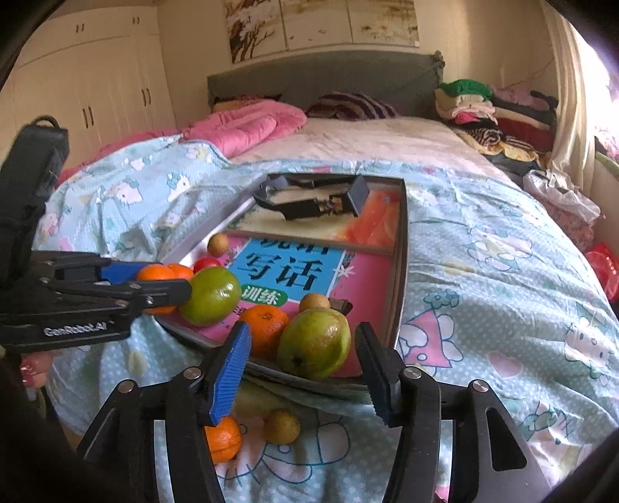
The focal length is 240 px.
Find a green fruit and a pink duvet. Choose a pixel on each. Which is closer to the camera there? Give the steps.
Green fruit: pixel (314, 343), depth: about 12.2 cm
Pink duvet: pixel (233, 131), depth: about 68.3 cm
Depths: 12.2 < 68.3
Closer: green fruit
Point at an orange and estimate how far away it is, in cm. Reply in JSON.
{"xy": [267, 322], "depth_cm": 14.7}
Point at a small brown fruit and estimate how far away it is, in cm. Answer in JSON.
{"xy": [282, 428], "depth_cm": 11.4}
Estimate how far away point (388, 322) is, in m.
0.17
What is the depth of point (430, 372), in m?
0.14
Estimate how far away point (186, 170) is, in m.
0.49
